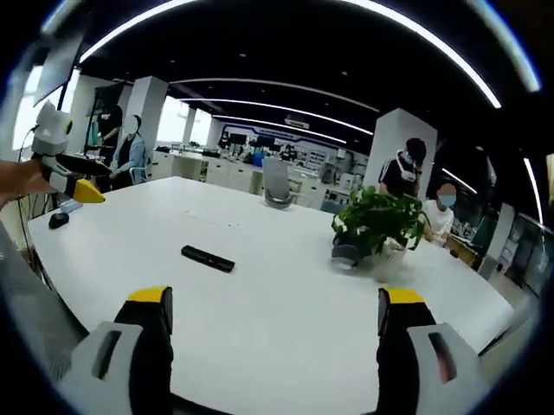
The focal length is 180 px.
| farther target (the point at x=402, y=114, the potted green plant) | point at x=402, y=114 |
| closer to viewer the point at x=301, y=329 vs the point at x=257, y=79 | point at x=301, y=329 |
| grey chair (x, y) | x=276, y=183 |
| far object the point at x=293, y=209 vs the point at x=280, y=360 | point at x=293, y=209 |
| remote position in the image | x=208, y=258 |
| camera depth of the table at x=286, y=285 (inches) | 16.8 |
